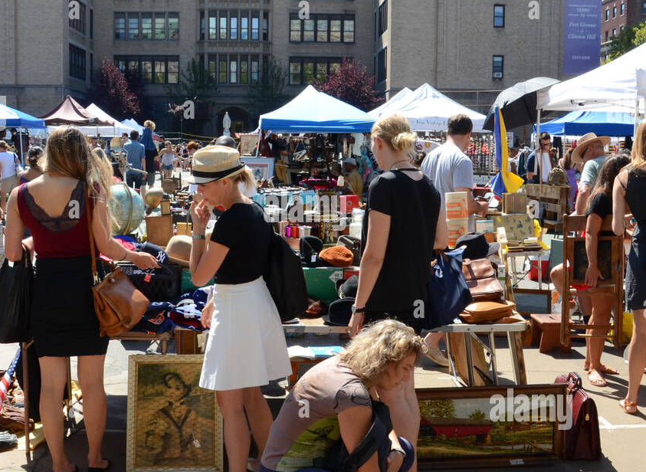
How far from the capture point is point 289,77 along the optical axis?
181 ft

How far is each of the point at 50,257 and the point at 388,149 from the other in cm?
193

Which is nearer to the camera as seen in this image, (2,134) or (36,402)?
(36,402)

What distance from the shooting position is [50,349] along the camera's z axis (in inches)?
164

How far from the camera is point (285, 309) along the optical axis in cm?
410

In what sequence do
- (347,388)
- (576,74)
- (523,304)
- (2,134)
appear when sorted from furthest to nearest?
(576,74) > (2,134) > (523,304) > (347,388)

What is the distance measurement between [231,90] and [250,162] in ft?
136

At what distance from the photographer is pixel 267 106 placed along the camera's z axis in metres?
54.0

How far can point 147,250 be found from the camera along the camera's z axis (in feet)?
20.9

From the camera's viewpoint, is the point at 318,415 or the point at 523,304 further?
the point at 523,304

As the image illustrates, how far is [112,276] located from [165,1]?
5420 cm

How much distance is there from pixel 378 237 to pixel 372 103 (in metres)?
46.6

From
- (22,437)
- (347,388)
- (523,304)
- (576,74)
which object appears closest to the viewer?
(347,388)

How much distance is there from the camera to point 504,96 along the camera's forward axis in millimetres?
13493

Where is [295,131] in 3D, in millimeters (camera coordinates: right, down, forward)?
(-587, -2214, 16428)

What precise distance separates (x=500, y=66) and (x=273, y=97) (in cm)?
1530

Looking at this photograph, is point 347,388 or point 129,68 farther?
point 129,68

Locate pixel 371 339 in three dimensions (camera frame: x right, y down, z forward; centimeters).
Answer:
(21, 45, 341)

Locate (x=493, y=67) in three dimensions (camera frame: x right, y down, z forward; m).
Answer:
(10.67, -10.55, 49.03)

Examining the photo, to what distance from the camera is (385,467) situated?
3.37 meters

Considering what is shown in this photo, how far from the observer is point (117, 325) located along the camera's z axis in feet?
13.5

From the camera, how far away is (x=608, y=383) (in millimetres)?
6326

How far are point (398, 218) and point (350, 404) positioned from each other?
1.33m
